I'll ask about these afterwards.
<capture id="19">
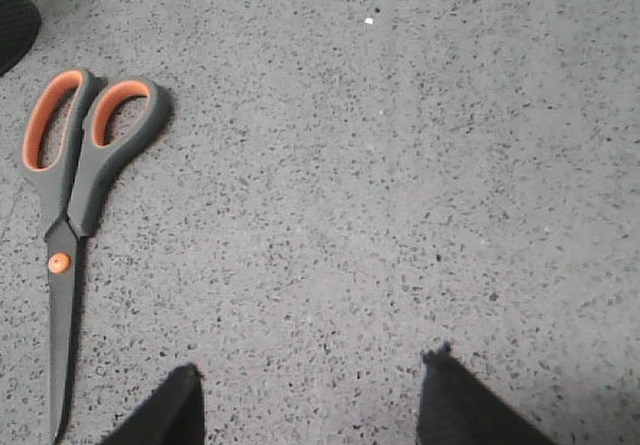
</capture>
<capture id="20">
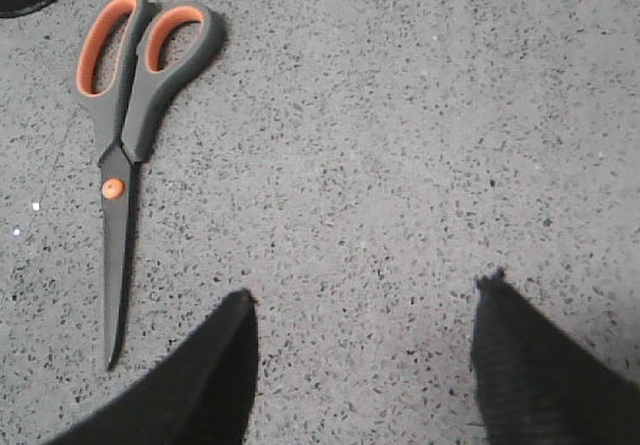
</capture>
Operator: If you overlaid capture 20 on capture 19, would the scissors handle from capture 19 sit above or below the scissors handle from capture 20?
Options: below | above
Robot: below
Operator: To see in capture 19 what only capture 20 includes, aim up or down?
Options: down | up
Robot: down
